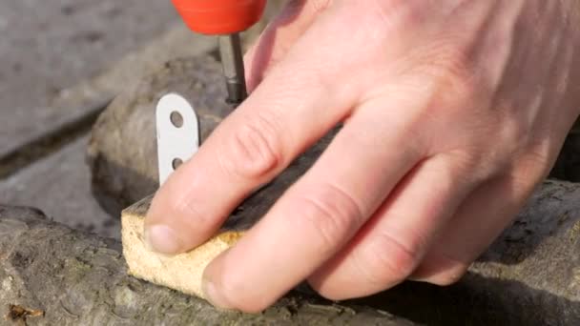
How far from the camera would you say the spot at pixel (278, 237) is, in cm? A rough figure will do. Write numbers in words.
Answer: forty-six centimetres
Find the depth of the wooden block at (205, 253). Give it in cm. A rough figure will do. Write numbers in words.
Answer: fifty centimetres
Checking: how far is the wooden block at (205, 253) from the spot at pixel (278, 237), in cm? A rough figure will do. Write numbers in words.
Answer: five centimetres
